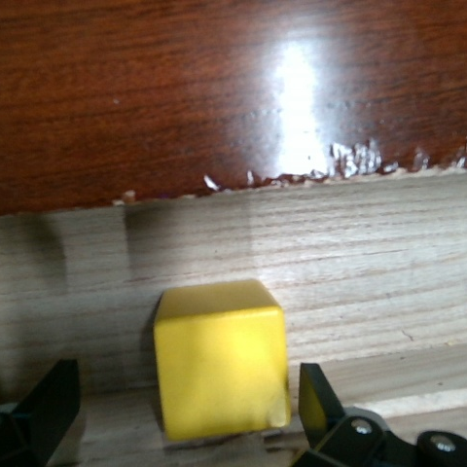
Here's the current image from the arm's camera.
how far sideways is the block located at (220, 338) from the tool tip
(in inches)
Right by 0.5 inches
